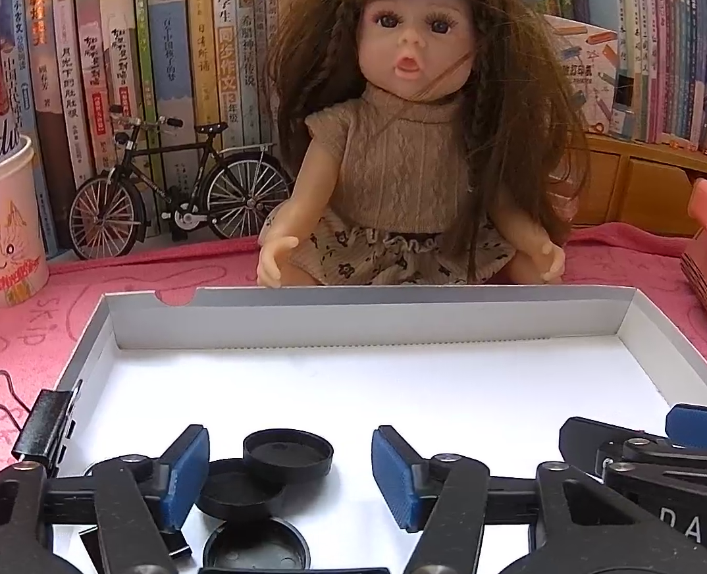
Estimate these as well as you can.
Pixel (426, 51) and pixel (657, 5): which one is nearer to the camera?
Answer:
pixel (426, 51)
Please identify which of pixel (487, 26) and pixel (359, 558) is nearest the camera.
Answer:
pixel (359, 558)
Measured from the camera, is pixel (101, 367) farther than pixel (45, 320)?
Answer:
No
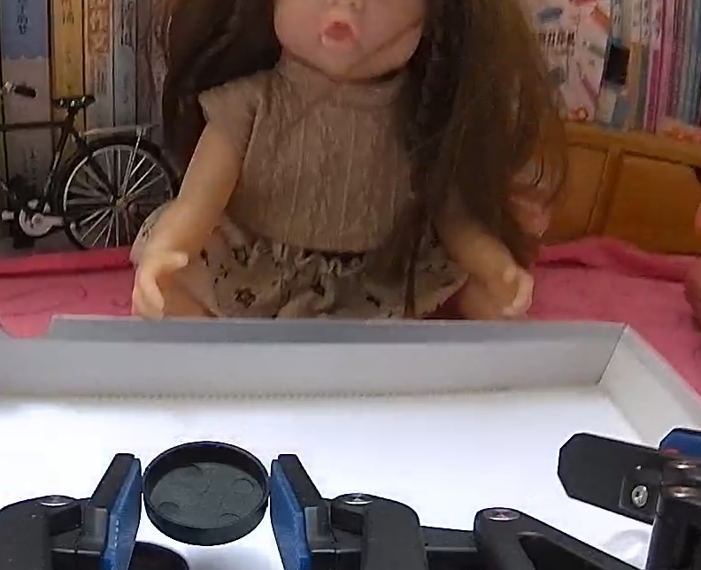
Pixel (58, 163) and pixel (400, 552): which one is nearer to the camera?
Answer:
pixel (400, 552)
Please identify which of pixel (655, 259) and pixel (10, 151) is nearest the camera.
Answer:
pixel (10, 151)
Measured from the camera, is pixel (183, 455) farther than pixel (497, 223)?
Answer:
No
